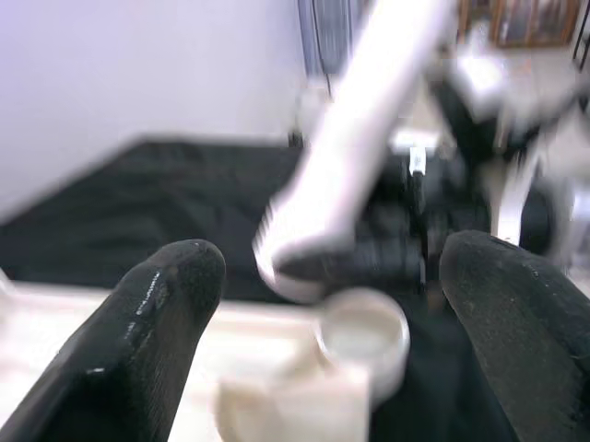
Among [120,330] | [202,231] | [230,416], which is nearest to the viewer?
[120,330]

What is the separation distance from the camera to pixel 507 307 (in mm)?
74

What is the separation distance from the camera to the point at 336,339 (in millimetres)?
243

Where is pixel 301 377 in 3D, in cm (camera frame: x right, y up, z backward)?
(0.3, -9.8, -23.5)

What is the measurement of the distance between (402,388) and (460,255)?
184mm

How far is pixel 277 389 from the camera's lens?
232mm

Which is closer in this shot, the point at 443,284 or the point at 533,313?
the point at 533,313

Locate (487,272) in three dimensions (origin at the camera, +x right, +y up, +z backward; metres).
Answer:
(0.042, -0.011, -0.082)

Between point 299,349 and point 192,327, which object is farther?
point 299,349

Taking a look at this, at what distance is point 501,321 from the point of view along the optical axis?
76mm

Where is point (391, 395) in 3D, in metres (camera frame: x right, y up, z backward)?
(0.061, -0.113, -0.242)

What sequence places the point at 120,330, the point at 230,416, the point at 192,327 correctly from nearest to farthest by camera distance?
the point at 120,330 → the point at 192,327 → the point at 230,416

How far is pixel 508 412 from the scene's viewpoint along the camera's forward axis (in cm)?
7.5

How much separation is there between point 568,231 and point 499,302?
0.447ft

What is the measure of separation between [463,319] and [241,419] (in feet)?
0.570

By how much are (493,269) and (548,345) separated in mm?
20

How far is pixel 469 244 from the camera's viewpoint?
0.091 m

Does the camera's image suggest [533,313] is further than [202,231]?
No

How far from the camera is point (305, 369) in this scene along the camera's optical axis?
0.237 m

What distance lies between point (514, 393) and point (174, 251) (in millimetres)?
76

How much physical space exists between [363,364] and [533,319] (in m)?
0.180

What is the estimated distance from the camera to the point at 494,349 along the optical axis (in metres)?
0.079

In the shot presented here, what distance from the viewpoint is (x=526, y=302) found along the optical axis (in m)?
0.068
